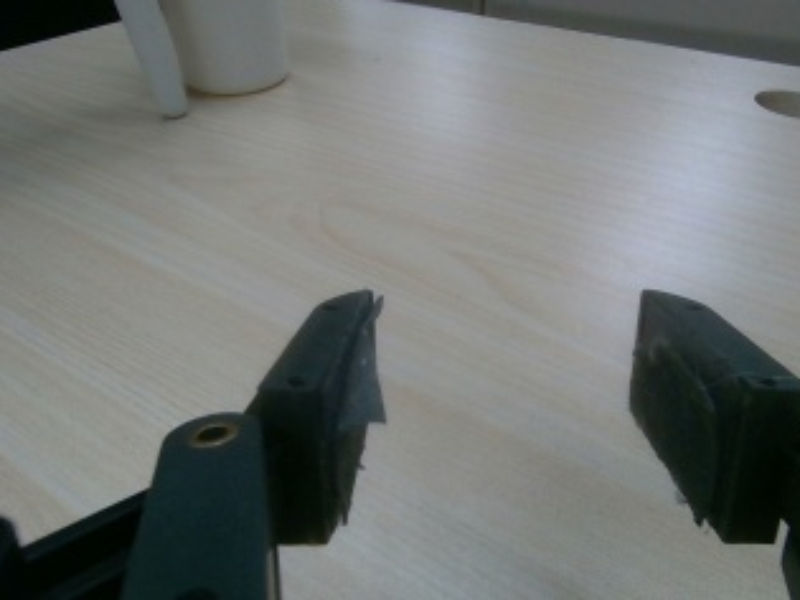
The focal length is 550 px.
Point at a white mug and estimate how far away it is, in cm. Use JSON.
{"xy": [209, 44], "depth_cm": 33.1}
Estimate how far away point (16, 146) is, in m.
0.30
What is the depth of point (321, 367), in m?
0.07
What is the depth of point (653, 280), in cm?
22.1
